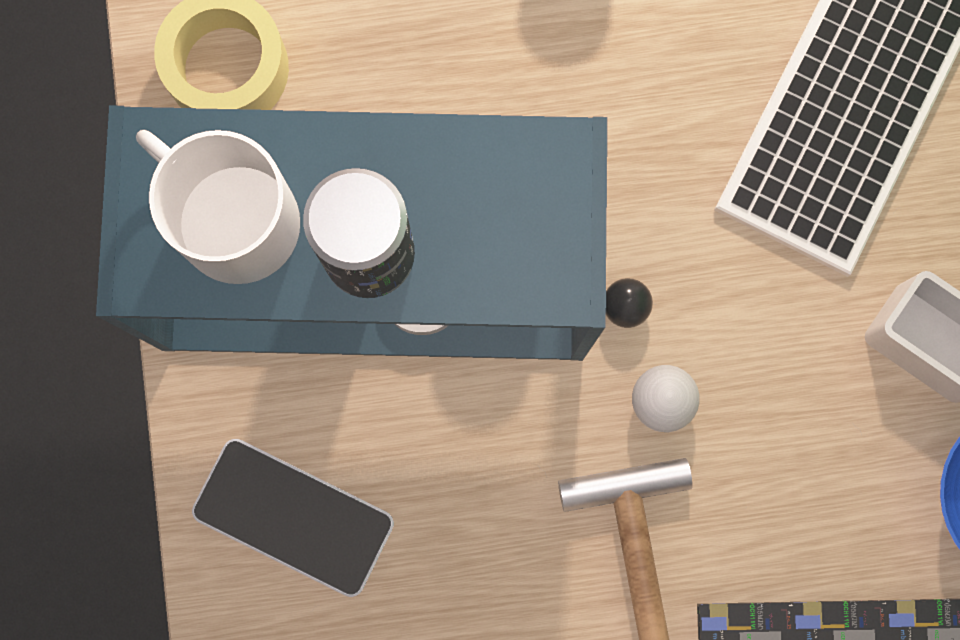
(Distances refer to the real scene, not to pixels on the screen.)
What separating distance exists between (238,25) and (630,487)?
20.96 inches

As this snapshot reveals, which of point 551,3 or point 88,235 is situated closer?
point 551,3

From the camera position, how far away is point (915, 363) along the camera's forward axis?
1.161 metres

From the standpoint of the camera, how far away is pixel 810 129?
121.0cm

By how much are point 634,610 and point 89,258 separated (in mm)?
1158

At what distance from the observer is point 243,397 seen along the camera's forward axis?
46.95 inches

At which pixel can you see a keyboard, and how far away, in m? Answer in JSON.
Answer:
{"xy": [842, 124], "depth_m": 1.214}

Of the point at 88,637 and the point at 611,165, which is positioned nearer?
the point at 611,165

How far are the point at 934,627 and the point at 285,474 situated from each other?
560mm

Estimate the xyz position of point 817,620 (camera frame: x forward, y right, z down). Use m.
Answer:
(1.156, 0.282, 0.251)

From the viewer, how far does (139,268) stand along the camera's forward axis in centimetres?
99.3

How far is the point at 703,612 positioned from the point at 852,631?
12.5cm

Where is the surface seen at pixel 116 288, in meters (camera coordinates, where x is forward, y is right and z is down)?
(0.991, -0.261, -0.023)

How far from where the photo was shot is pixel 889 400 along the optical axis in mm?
1194

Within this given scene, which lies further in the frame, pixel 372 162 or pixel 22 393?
pixel 22 393

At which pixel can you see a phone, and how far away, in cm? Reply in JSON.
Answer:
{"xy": [293, 517], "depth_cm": 117.0}

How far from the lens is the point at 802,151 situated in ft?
3.972

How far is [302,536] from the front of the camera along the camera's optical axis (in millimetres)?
1168

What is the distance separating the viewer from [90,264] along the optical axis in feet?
6.605
